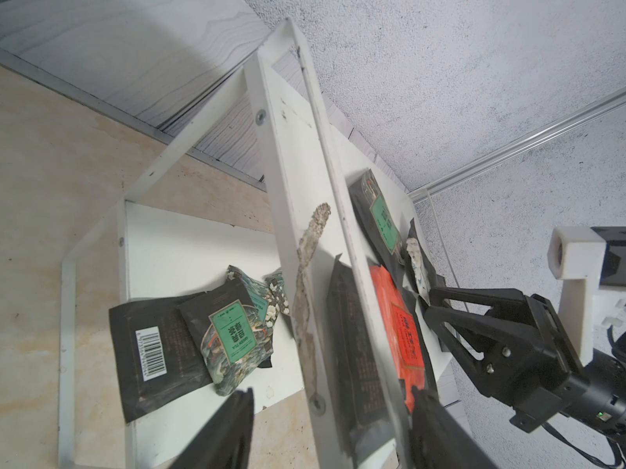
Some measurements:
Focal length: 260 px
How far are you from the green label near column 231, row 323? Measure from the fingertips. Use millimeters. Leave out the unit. 184
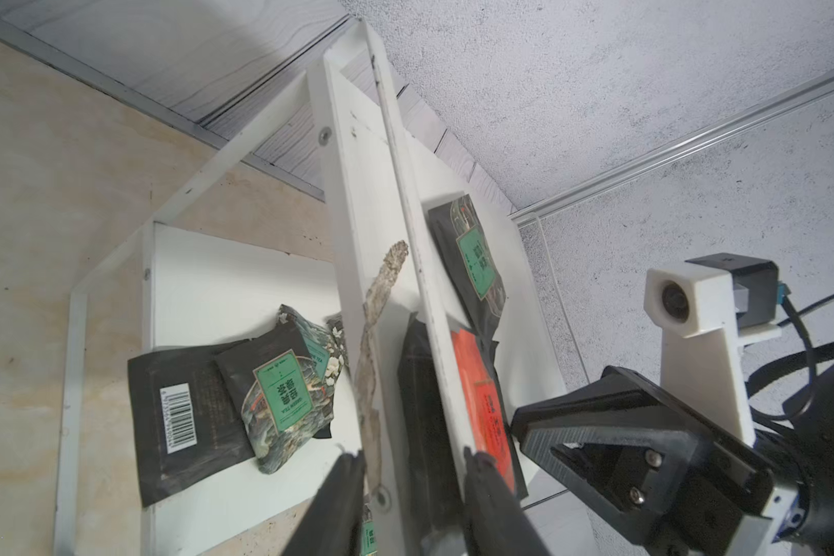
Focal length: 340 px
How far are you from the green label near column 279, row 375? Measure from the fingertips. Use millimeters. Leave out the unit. 194
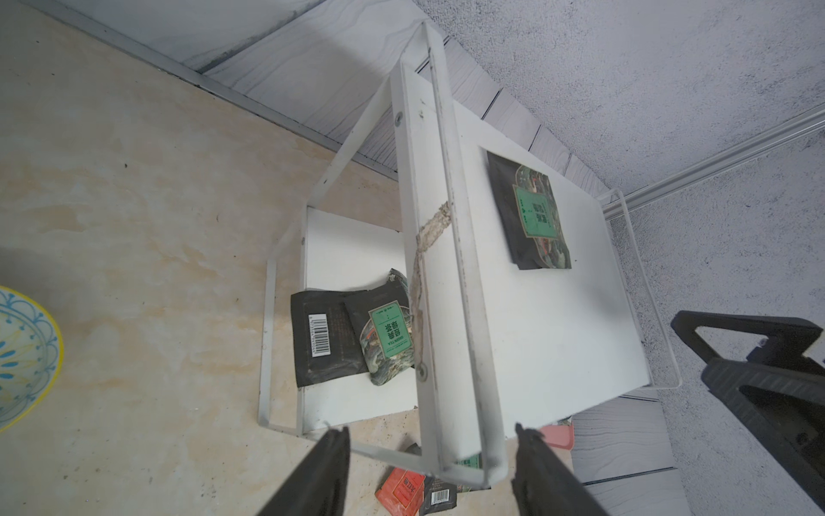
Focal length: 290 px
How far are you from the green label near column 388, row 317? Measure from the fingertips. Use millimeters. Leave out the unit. 210
